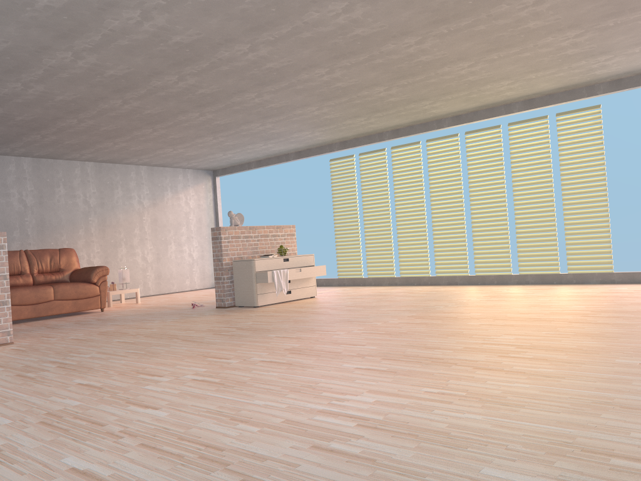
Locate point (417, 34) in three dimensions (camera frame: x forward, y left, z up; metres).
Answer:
(4.78, -0.84, 1.77)

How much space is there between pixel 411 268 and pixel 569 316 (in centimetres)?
425

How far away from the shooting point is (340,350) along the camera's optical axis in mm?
3753

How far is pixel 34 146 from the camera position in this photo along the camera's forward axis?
8.13 m

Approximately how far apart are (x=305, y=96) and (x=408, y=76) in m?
1.23

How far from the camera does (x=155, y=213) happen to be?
34.9 feet

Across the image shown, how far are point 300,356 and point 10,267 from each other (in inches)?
228

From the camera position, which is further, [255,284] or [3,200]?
[3,200]

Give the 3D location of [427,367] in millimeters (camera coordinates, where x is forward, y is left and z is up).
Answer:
(3062, -592, -703)

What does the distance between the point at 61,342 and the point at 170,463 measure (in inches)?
146

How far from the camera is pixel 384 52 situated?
5.16 metres

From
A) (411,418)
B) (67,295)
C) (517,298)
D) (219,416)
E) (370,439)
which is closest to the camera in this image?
(370,439)

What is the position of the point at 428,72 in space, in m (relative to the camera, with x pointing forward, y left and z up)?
(5.90, -1.15, 1.78)

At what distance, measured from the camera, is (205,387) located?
2963 mm

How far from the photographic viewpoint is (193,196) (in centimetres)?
1135

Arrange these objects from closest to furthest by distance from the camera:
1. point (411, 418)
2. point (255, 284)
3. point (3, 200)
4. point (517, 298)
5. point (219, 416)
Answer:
1. point (411, 418)
2. point (219, 416)
3. point (517, 298)
4. point (255, 284)
5. point (3, 200)

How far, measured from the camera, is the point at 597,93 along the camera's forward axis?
6857mm

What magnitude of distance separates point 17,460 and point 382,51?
435cm

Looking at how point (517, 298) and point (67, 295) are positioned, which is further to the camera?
point (67, 295)

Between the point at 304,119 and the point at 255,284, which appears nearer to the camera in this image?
the point at 255,284

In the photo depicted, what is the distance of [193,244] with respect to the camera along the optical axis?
11254mm

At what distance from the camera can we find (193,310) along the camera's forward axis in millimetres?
7132

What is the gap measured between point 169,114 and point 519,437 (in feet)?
19.6
